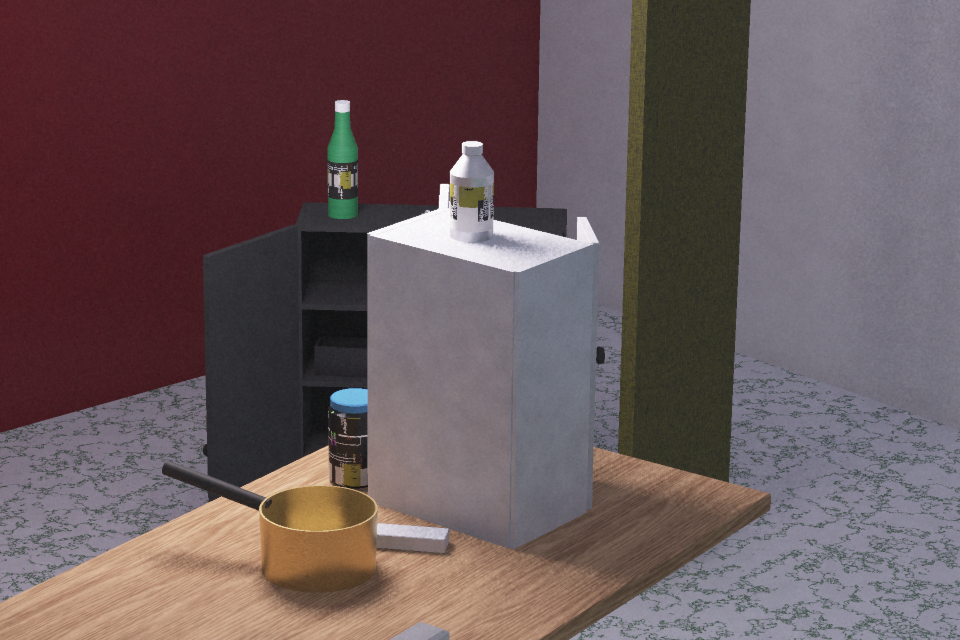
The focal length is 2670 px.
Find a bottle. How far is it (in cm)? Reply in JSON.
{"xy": [471, 196], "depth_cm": 391.1}
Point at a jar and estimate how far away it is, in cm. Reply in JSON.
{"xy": [348, 438], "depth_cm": 411.9}
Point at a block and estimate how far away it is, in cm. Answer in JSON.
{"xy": [412, 538], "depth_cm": 392.2}
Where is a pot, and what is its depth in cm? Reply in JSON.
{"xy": [305, 532], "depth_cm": 375.7}
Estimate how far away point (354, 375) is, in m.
5.379
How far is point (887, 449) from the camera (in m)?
6.396
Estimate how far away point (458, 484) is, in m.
3.974
